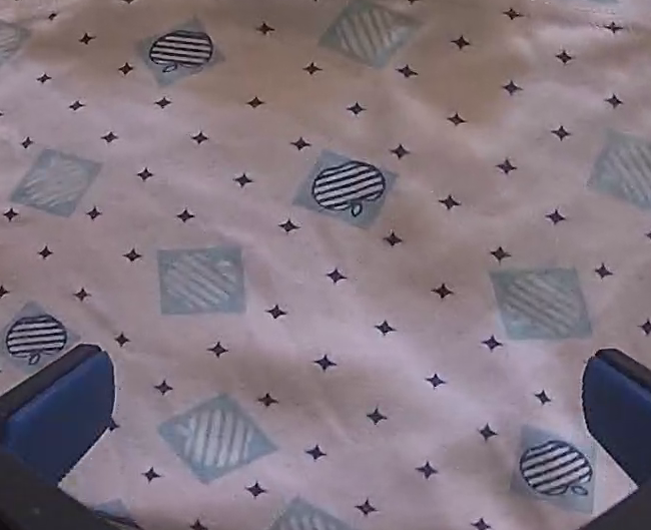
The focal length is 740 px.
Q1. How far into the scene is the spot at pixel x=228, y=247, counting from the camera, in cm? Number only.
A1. 24.6

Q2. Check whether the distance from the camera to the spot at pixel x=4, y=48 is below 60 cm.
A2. yes

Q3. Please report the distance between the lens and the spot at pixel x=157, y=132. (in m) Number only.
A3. 0.258

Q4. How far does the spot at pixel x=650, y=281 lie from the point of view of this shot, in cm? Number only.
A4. 22.0

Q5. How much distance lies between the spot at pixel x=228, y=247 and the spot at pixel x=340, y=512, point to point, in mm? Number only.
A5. 93

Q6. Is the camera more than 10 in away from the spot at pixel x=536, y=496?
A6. no

